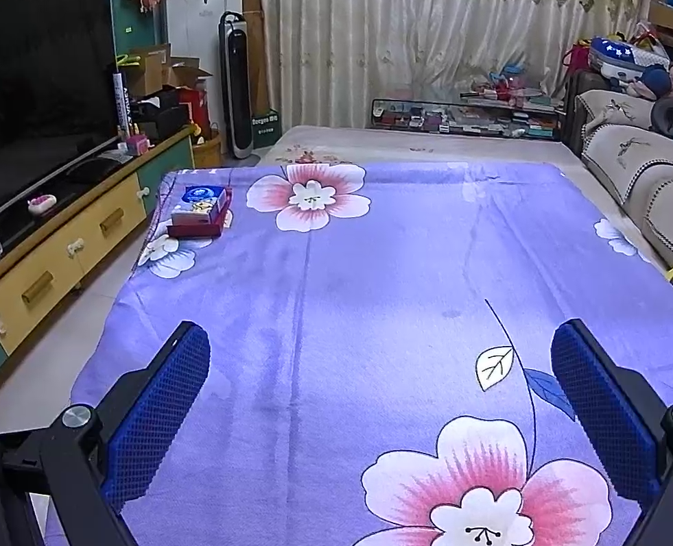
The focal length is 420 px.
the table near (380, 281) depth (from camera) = 0.42 m.
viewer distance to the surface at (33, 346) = 1.25 m.
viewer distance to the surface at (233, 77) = 2.27 m.
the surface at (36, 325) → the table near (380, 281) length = 1.39 m.
